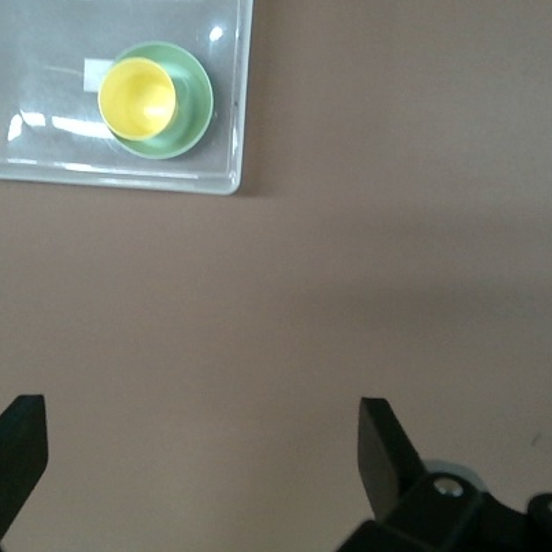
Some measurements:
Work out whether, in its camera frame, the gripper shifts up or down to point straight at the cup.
up
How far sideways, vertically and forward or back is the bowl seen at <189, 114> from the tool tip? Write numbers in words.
left by four centimetres / up by fifteen centimetres / forward by thirty-nine centimetres
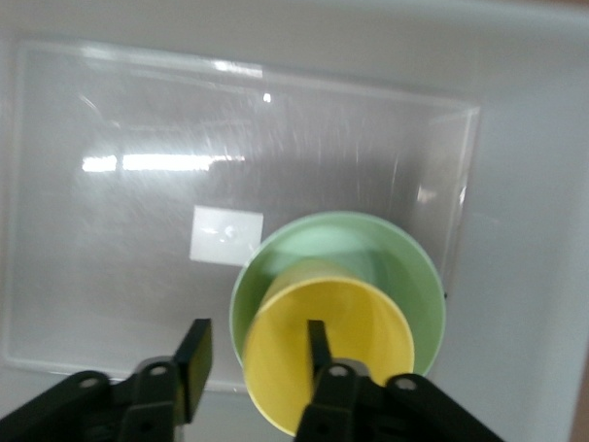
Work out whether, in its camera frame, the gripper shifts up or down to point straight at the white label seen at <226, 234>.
up
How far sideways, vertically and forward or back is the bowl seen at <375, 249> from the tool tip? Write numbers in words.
right by seven centimetres / up by three centimetres / forward by nine centimetres
